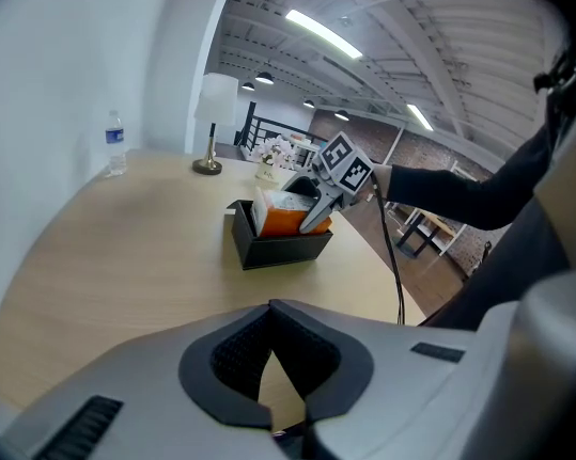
Operator: From the camera's point of view, is the point at 246,288 or the point at 406,247 farther away?
Robot: The point at 406,247.
Operator: Taking 7 in as the threshold, is the point at 215,102 beyond it from the camera?
Robot: Yes.
Operator: Tell me how far it is between the container at pixel 270,250 and the point at 366,126.
Robot: Approx. 267.9 in.
